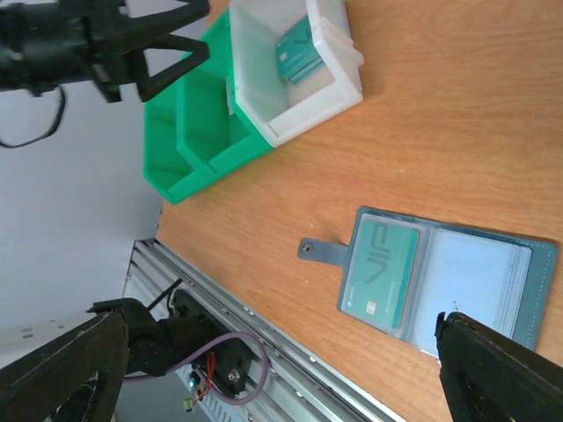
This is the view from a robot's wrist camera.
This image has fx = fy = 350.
Right now, the small strap is 24.6 cm from the gripper tips.
By my estimate, the teal card is 30.3 cm from the camera.
Relative to my fingers, the teal card is on my right.
